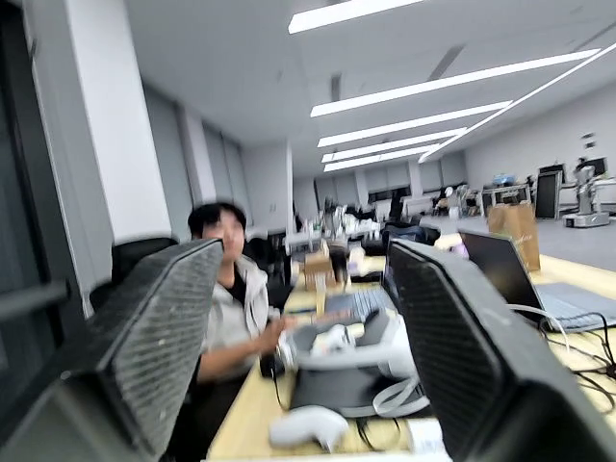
Question: Guess how far the spot at (428,298) is from the lens. Reply in plain English.
Answer: The spot at (428,298) lies at roughly 7.3 cm from the camera.

Question: How far away does the spot at (330,300) sit from the point where this was shot? Reply in plain English.
Answer: The camera sees the spot at (330,300) at a depth of 121.1 cm.

Question: How much farther into the scene does the spot at (326,274) lie than the spot at (164,382)? Reply in plain English.
Answer: The difference in camera distance, the spot at (326,274) minus the spot at (164,382), is 131.8 cm.

Question: Check whether the distance from the camera to the spot at (535,293) is below 100 cm. Answer yes or no.
Answer: yes

Question: Give the depth of the spot at (276,430) relative to the camera. Reply in plain English.
Answer: Seen from the camera, the spot at (276,430) lies at a depth of 48.9 cm.

Question: Kindly provide the distance between the spot at (326,274) and the spot at (330,300). Reply in plain English.
Answer: The spot at (330,300) lies at a distance from the spot at (326,274) of about 19.2 cm.

Question: what is distance between the spot at (535,293) and the spot at (428,298)
Reply in plain English.
Answer: As the crow flies, the spot at (535,293) to the spot at (428,298) is 81.3 cm.

